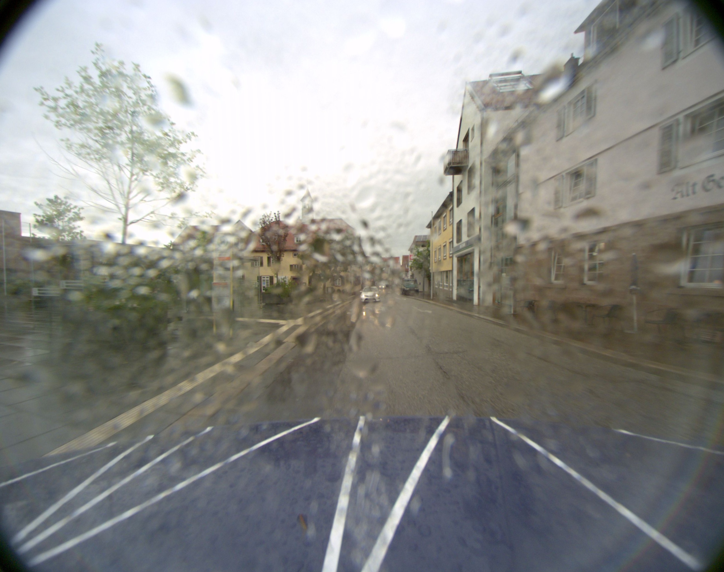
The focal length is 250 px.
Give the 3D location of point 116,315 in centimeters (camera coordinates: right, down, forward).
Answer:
(-605, 65, 622)

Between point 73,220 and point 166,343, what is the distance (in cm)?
1736

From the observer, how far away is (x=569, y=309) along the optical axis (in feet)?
30.2

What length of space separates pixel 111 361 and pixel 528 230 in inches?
585

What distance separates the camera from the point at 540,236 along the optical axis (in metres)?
10.7

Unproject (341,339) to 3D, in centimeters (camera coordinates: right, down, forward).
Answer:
(-68, 158, 798)

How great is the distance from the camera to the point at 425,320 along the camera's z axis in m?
11.1

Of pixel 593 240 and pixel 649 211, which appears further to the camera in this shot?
pixel 593 240

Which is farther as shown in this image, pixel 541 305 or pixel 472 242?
pixel 472 242

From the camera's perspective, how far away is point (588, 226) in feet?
28.0

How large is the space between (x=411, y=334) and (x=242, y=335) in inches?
212

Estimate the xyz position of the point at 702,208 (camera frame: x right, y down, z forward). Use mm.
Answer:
(7637, -1817, 5728)

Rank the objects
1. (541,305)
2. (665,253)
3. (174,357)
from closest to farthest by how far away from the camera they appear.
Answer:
1. (174,357)
2. (665,253)
3. (541,305)

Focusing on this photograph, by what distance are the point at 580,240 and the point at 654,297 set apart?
2.90 metres

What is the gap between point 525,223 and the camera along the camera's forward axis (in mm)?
11663

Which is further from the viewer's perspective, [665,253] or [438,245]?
[438,245]

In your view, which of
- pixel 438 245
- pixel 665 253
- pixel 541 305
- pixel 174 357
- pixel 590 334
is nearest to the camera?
pixel 174 357

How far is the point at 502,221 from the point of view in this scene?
15.3 meters

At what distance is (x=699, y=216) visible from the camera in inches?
223

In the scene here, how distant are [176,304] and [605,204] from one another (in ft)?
41.9

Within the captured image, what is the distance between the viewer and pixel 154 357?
5.75m

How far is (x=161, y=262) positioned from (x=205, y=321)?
9.68ft

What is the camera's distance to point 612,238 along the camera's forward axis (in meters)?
7.66
